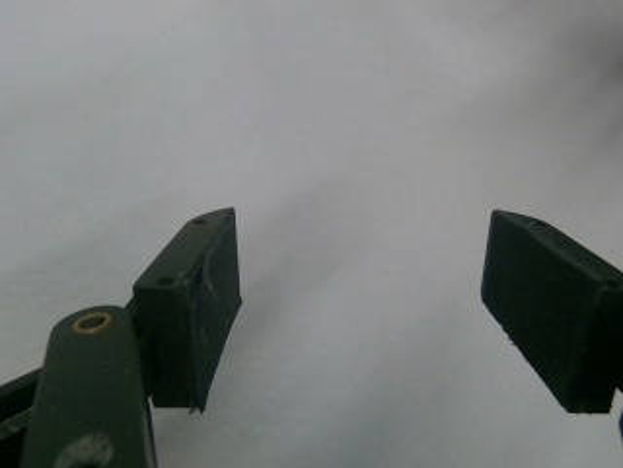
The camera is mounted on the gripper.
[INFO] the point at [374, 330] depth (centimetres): 15
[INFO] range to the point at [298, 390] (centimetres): 14
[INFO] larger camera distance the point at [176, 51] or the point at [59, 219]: point at [176, 51]
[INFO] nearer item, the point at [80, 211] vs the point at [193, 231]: point at [193, 231]
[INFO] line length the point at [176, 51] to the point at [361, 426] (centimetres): 16
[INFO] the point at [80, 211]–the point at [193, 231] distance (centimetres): 7
